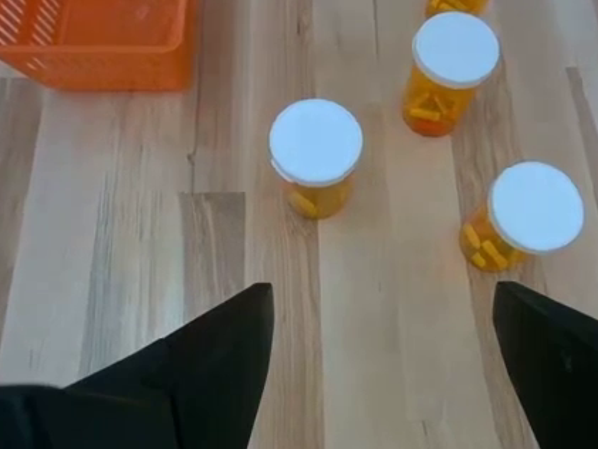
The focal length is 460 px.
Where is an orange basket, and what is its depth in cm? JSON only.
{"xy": [83, 22], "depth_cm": 31.0}
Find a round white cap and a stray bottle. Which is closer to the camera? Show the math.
Round white cap: pixel (534, 195), depth: about 21.8 cm
Stray bottle: pixel (455, 41), depth: about 24.4 cm
Depths: 21.8 < 24.4
Answer: round white cap
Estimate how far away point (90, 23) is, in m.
0.31
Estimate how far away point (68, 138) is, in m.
0.29
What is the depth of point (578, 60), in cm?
32.4
